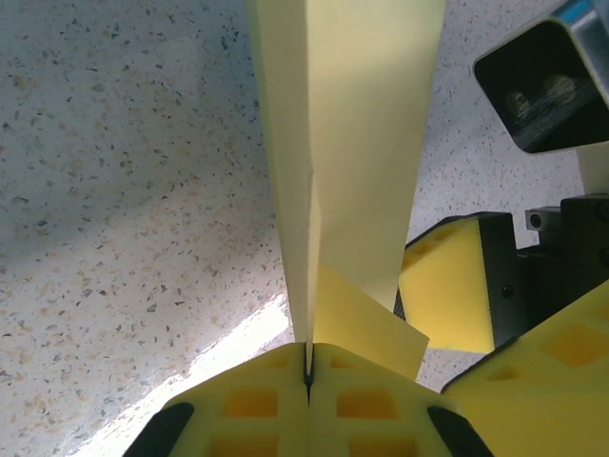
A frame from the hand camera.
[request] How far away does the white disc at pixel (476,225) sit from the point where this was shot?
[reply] This photo doesn't show any white disc.
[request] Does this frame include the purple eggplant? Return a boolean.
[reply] False
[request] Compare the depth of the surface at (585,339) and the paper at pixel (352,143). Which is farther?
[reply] Farther: the paper at pixel (352,143)
